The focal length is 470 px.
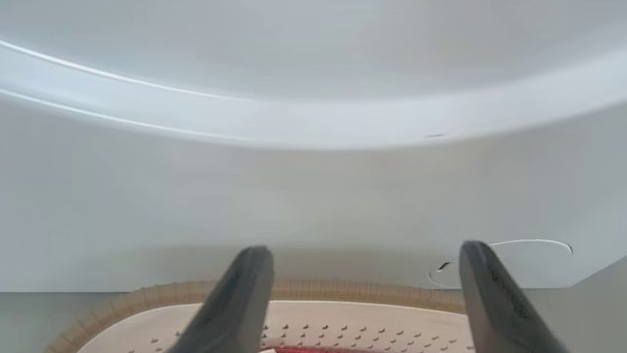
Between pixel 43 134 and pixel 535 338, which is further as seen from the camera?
pixel 43 134

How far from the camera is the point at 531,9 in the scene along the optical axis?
0.176 meters

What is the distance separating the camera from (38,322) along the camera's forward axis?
14.79 inches

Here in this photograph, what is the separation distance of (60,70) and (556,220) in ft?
0.935

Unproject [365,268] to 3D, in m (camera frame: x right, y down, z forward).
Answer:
(0.039, 0.070, 0.350)

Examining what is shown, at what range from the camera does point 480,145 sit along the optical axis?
0.216m

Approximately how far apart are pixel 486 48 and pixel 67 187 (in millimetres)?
201

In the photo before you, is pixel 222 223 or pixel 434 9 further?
pixel 222 223

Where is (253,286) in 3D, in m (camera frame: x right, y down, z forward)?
(-0.011, 0.022, 0.093)

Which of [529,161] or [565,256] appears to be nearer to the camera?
[529,161]

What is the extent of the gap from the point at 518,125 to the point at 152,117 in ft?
0.515

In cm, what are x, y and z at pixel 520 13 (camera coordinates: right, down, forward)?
(8.0, -6.4, 17.7)

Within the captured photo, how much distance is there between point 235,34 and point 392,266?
0.730ft

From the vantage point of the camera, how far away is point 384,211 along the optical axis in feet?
0.886

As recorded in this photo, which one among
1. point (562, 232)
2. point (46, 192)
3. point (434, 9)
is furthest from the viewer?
point (562, 232)

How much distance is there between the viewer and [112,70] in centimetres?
19.5

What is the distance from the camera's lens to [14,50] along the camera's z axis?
0.185 m

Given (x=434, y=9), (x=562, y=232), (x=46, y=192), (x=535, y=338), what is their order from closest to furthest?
(x=535, y=338), (x=434, y=9), (x=46, y=192), (x=562, y=232)

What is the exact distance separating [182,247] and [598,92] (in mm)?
244

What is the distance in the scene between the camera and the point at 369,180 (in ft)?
0.788

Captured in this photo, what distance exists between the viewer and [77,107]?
0.634 feet

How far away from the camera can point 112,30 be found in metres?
0.183
